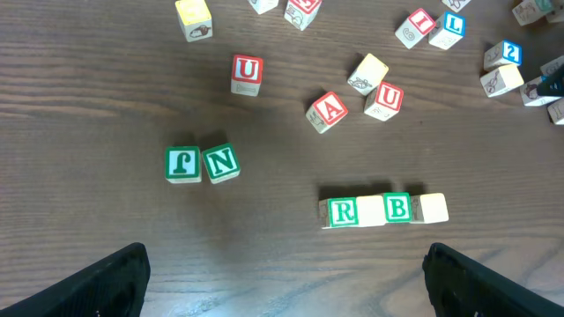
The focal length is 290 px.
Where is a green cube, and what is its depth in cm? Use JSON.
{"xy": [220, 158], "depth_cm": 26.8}
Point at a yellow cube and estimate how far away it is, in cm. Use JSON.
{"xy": [195, 16], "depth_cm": 29.5}
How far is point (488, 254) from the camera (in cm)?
33.7
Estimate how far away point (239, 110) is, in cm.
31.5
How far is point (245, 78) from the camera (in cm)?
29.1
